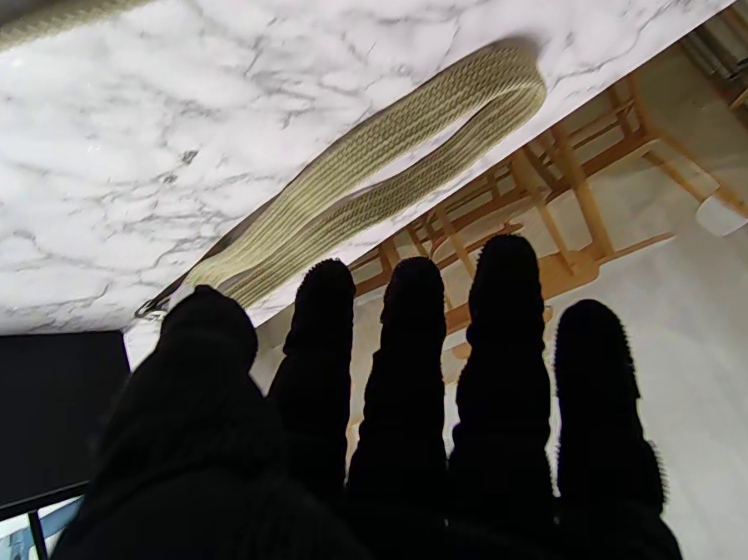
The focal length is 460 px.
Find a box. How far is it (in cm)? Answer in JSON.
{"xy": [11, 411], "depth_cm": 39.0}
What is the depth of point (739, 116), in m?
0.549
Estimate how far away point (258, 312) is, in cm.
60.7
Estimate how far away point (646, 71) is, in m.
0.604
